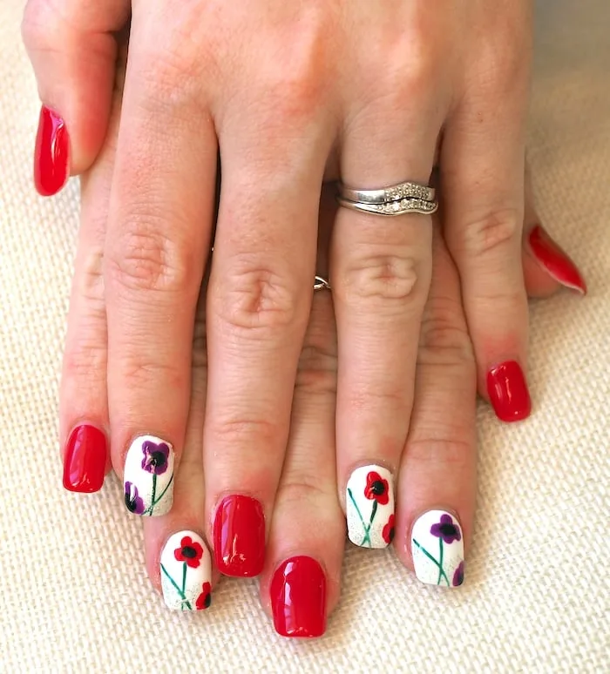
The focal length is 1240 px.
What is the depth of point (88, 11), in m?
0.27
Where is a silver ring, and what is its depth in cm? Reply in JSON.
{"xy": [392, 206], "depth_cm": 25.2}
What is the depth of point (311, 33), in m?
0.24
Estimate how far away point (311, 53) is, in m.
0.24
